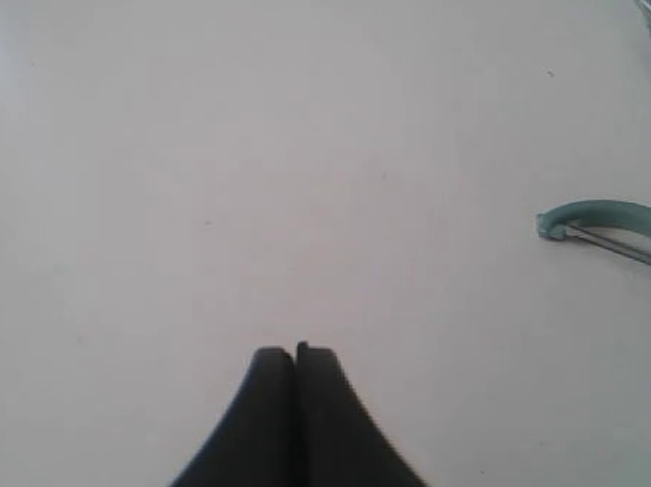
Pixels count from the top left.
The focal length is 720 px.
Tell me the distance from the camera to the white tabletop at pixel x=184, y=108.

40.0 centimetres

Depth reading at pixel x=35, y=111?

40.4 centimetres

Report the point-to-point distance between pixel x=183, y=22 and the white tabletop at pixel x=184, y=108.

10.2 centimetres

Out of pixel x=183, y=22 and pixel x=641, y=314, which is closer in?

pixel x=641, y=314

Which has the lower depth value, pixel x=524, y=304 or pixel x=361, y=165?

pixel x=524, y=304

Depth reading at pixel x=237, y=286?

30.5 centimetres

